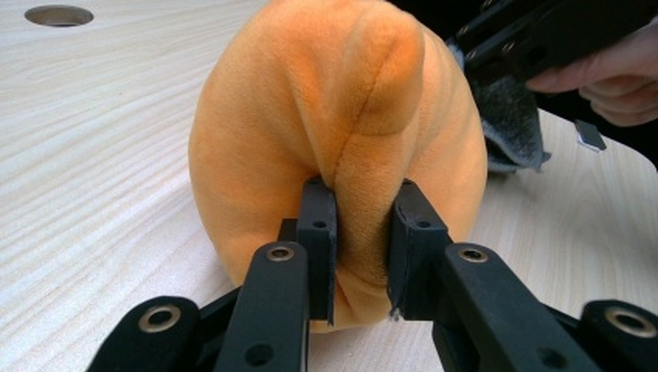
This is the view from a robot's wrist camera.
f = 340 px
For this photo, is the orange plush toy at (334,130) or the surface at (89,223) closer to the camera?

the orange plush toy at (334,130)

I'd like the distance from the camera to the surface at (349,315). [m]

around 0.101 m

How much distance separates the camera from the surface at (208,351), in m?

around 0.061 m

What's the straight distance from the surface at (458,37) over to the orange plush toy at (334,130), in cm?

around 16.9 cm

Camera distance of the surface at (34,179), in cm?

around 17.3 cm

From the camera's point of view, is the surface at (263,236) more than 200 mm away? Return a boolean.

false

